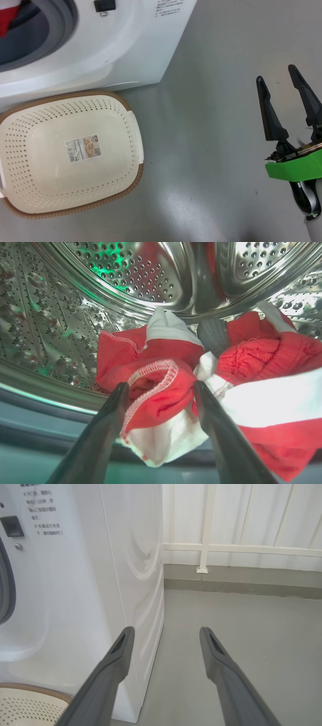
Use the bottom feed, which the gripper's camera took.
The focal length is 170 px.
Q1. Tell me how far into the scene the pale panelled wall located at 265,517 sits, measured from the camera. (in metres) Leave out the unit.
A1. 1.008

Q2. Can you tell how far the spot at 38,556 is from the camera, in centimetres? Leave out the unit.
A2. 17.8

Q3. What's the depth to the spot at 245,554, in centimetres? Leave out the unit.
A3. 115.6

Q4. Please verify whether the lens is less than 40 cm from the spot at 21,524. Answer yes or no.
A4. yes

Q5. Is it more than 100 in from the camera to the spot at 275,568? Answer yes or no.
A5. no

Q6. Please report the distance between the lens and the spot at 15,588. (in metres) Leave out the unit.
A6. 0.237

